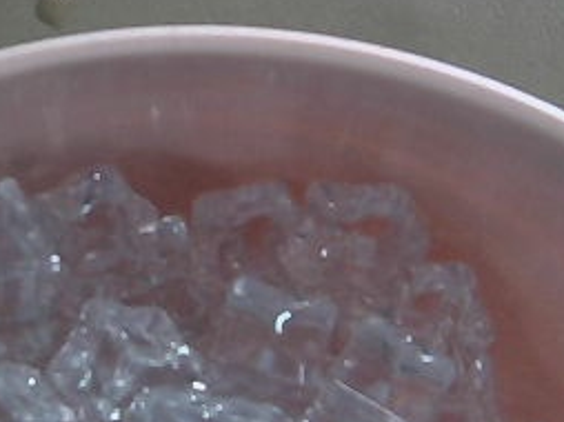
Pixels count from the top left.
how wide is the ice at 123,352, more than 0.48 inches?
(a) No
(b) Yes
(b)
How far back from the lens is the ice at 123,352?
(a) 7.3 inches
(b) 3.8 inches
(a)
